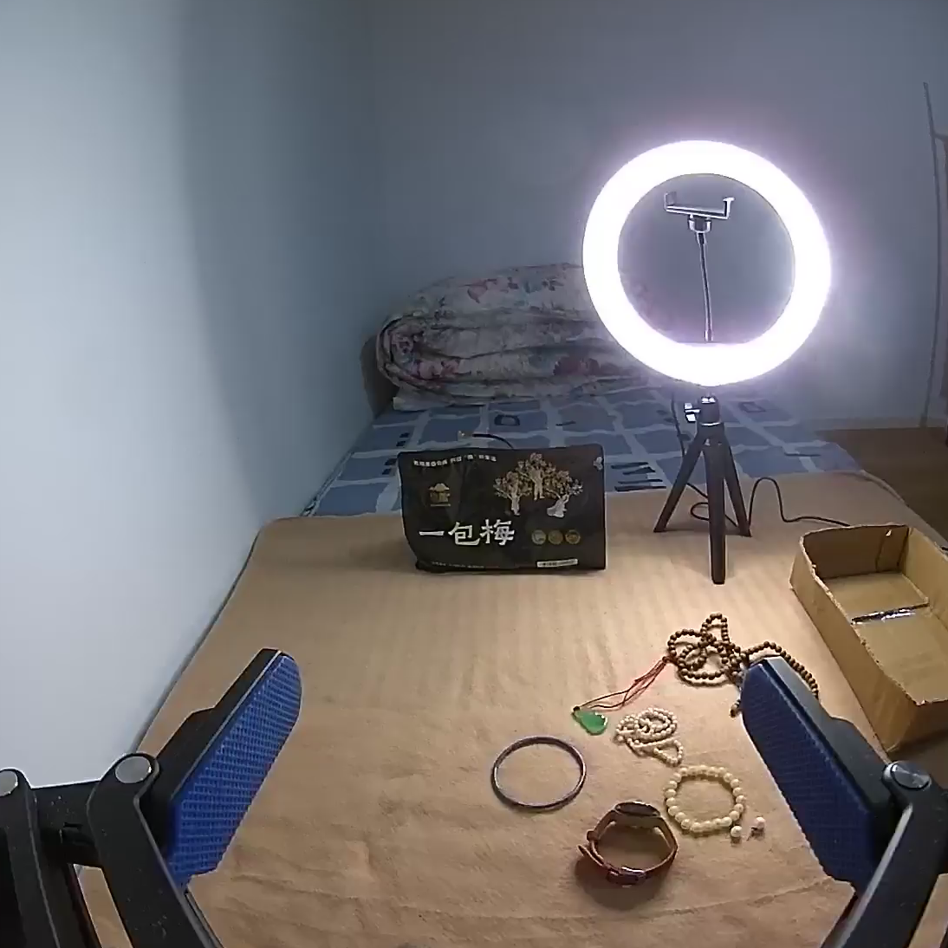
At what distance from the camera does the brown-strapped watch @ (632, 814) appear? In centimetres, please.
about 30.9 centimetres

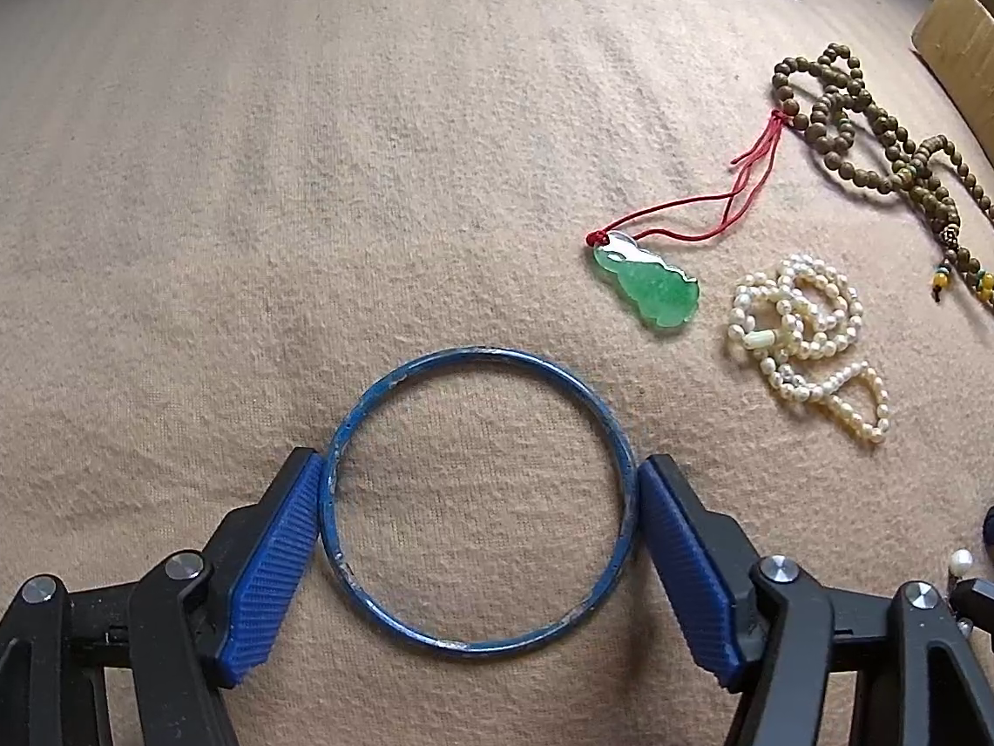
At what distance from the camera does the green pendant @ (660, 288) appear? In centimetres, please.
about 13.3 centimetres

